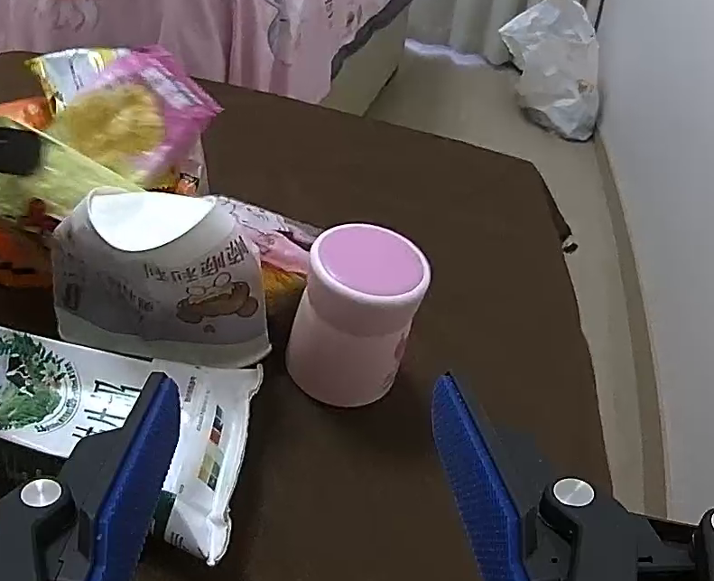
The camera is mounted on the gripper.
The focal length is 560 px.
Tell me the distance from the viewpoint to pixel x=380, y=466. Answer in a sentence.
It's 23.0 cm away.
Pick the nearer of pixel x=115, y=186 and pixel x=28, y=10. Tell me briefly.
Pixel x=115, y=186, I think.
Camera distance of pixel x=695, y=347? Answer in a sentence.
The camera is 80.5 cm from pixel x=695, y=347.
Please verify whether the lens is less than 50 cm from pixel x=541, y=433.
yes
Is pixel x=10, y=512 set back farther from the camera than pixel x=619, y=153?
no
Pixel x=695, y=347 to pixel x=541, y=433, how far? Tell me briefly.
72.2 cm
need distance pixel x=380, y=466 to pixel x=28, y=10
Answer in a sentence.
It comes to 63.2 cm.
